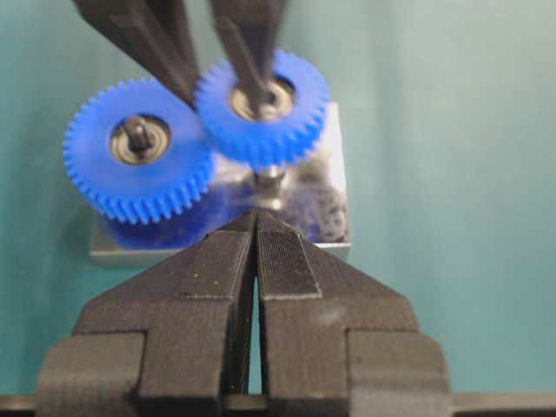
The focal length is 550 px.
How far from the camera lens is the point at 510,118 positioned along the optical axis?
0.363 meters

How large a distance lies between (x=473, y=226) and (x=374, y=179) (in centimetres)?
6.5

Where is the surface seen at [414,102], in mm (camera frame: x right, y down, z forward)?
(99, -69, 372)

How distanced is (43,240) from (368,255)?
0.643ft

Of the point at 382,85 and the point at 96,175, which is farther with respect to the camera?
the point at 382,85

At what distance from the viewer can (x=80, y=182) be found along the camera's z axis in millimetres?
275

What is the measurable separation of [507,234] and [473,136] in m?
0.071

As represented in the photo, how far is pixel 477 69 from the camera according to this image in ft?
1.257

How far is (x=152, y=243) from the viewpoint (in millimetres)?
307

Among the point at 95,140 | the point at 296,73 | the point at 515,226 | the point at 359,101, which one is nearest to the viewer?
the point at 296,73

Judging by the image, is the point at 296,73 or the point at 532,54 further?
the point at 532,54

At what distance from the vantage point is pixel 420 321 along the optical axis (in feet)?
0.995

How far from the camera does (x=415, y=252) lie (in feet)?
1.057

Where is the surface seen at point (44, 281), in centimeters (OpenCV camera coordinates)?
(-13.1, 4.5, 32.3)

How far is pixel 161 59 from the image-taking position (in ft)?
0.738

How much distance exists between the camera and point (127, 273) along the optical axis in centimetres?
32.3

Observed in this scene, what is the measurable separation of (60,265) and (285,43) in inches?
8.56

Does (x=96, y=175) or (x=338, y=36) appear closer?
(x=96, y=175)

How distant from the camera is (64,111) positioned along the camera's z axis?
0.381 m

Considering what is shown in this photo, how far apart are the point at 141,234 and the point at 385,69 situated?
0.205 metres

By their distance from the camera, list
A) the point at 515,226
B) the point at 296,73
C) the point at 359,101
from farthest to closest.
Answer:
the point at 359,101
the point at 515,226
the point at 296,73

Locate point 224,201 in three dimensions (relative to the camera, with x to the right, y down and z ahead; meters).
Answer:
(-0.025, -0.002, 0.317)

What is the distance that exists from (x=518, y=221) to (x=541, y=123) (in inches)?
3.01
